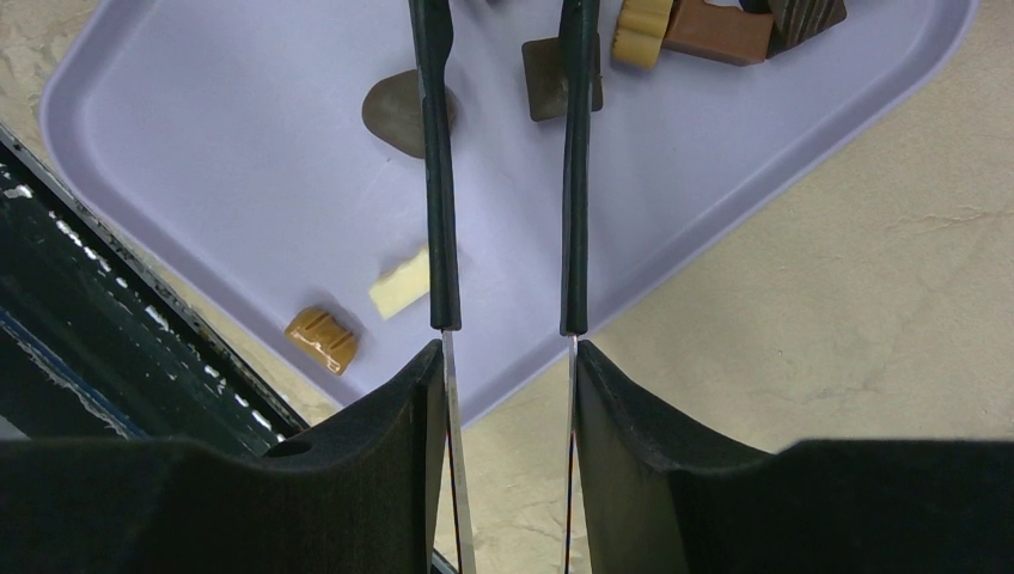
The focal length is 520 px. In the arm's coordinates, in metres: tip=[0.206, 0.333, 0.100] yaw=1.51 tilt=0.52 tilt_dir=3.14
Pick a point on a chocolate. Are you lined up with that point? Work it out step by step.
Chocolate: pixel (539, 50)
Going straight down, the gripper lands at: (519, 257)
Offset right in the image ≈ 0.008 m
Offset up in the image ≈ 0.082 m
Image right, in the arm's axes = (cos(yaw), sin(yaw)) = (cos(1.51), sin(1.51)) = (0.061, 0.998)
Image up, in the arm's axes = (-sin(yaw), cos(yaw)) = (-0.998, 0.061)
Move = offset right × image right + offset up × image up = 0.008 × (0.061, 0.998) + 0.082 × (-0.998, 0.061) = (-0.081, 0.013) m
Goal = tip + move = (0.206, 0.333) + (-0.081, 0.013) = (0.125, 0.346) m
Length of the move = √((-0.081)² + 0.013²) = 0.082 m
Lined up (within 0.02 m)? 0.082 ≥ 0.02, so no
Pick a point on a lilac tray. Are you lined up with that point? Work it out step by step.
Lilac tray: pixel (213, 146)
Going straight down, the gripper lands at: (519, 257)
Offset right in the image ≈ -0.126 m
Offset up in the image ≈ 0.047 m
Image right, in the arm's axes = (cos(yaw), sin(yaw)) = (cos(1.51), sin(1.51)) = (0.061, 0.998)
Image up, in the arm's axes = (-sin(yaw), cos(yaw)) = (-0.998, 0.061)
Move = offset right × image right + offset up × image up = -0.126 × (0.061, 0.998) + 0.047 × (-0.998, 0.061) = (-0.055, -0.123) m
Goal = tip + move = (0.206, 0.333) + (-0.055, -0.123) = (0.151, 0.210) m
Length of the move = √((-0.055)² + (-0.123)²) = 0.135 m
Lined up (within 0.02 m)? 0.135 ≥ 0.02, so no
